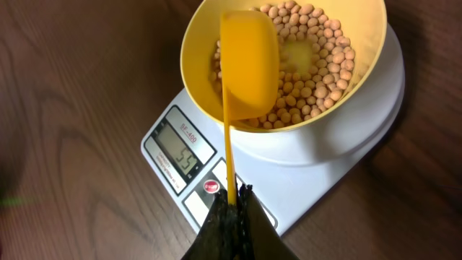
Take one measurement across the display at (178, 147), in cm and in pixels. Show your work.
True span ≈ 1.9 cm
Edge pixels: (168, 155), (184, 143)
Apparent span = √((184 - 168)² + (155 - 143)²) = 20 px
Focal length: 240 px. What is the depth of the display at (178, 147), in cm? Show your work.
Depth = focal length × true span / apparent span = 240 × 1.9 / 20 = 22.8 cm
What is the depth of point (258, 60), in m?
0.12
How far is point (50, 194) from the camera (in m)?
0.29
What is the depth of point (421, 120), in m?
0.17
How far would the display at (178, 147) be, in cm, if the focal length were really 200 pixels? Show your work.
Depth = focal length × true span / apparent span = 200 × 1.9 / 20 = 19.0 cm
